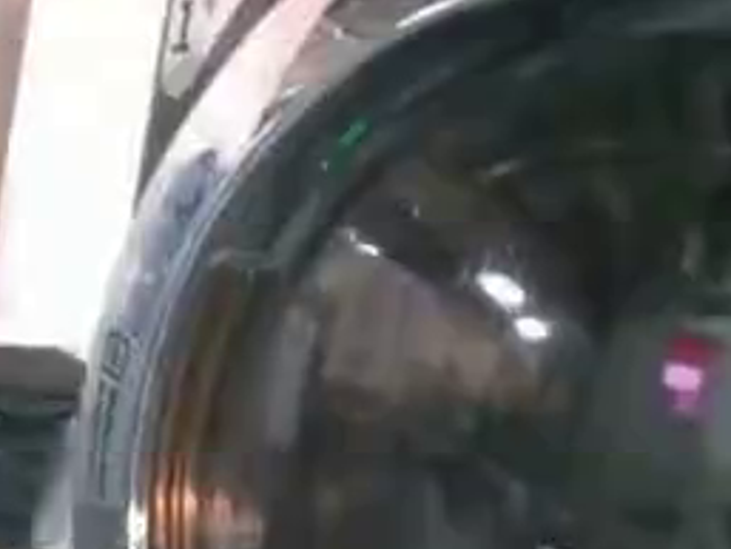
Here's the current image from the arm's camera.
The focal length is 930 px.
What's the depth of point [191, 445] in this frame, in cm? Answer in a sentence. Seen from the camera, point [191, 445] lies at a depth of 46.9 cm.
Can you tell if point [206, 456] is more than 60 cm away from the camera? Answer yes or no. No.
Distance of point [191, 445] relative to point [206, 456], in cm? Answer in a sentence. The distance from point [206, 456] to point [191, 445] is 1.2 cm.
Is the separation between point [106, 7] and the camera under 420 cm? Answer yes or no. Yes.
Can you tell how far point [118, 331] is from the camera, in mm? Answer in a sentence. The estimated depth of point [118, 331] from the camera is 465 mm.
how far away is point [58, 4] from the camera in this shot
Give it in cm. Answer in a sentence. Point [58, 4] has a depth from the camera of 201.0 cm.
